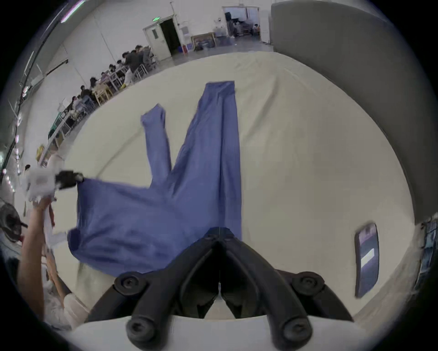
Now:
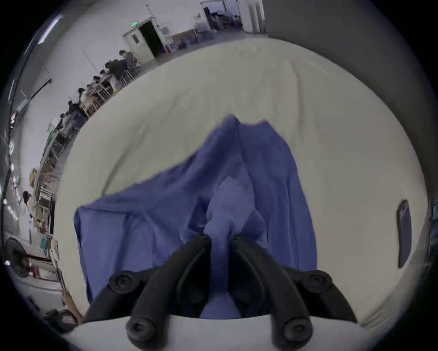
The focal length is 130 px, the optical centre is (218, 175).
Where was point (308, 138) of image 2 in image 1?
[252, 151]
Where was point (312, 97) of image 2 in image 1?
[277, 114]
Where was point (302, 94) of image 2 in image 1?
[268, 112]
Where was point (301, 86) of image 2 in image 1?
[272, 104]
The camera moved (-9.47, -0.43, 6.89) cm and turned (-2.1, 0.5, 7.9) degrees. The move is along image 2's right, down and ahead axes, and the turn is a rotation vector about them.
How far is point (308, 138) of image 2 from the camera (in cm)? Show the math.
Match in image 1: (252, 151)
Lens distortion: too large to triangulate
Depth by eye ≈ 18.0 cm
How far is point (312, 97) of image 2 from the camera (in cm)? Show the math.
Match in image 1: (277, 114)
Lens distortion: too large to triangulate
Depth by eye ≈ 21.8 cm
